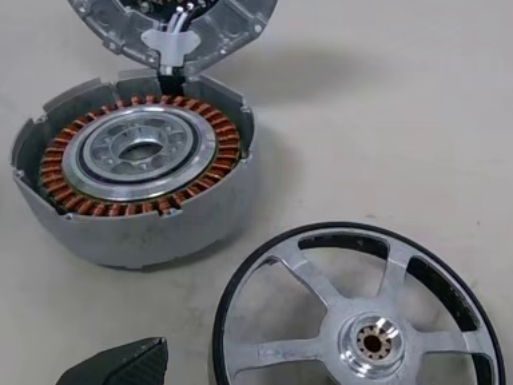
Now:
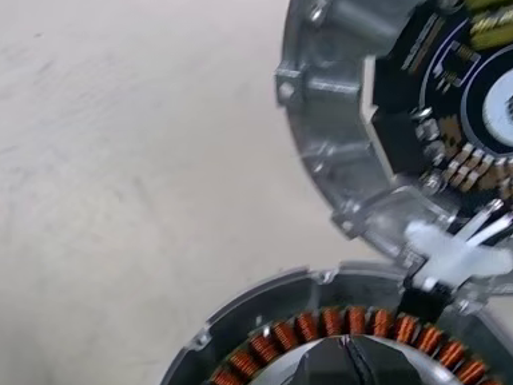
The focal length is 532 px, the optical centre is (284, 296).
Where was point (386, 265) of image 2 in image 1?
[144, 69]
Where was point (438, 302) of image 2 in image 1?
[178, 82]
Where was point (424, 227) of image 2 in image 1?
[149, 31]
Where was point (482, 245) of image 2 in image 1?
[181, 32]
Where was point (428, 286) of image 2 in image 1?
[169, 72]
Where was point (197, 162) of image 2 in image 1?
[41, 82]
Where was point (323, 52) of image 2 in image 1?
out of view
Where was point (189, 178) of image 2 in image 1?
[37, 90]
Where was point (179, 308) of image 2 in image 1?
hidden
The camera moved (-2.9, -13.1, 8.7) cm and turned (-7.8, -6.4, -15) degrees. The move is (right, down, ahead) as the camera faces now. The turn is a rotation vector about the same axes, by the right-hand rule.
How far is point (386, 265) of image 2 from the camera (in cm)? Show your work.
In image 1: (144, 69)
Lens distortion: small
Corrected for the turn = (144, 69) rotated by (7.8, 6.4, 15) degrees = (274, -40)
Disparity in y = -40 - 265 = -305 px
Pixels from centre = -40 - 296 = -336 px
Depth = (focal length · move down - pixels from centre · move ahead) / disparity = (532 · (-13.1) - (-336) · 8.7) / (-305) = (-6969.2 - (-2923.2)) / (-305) = -4046 / (-305) = 13.3 cm
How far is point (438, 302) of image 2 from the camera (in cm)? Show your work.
In image 1: (178, 82)
Lens distortion: small
Corrected for the turn = (178, 82) rotated by (7.8, 6.4, 15) degrees = (305, -18)
Disparity in y = -18 - 302 = -320 px
Pixels from centre = -18 - 296 = -314 px
Depth = (focal length · move down - pixels from centre · move ahead) / disparity = (532 · (-13.1) - (-314) · 8.7) / (-320) = (-6969.2 - (-2731.8)) / (-320) = -4237.4 / (-320) = 13.2 cm
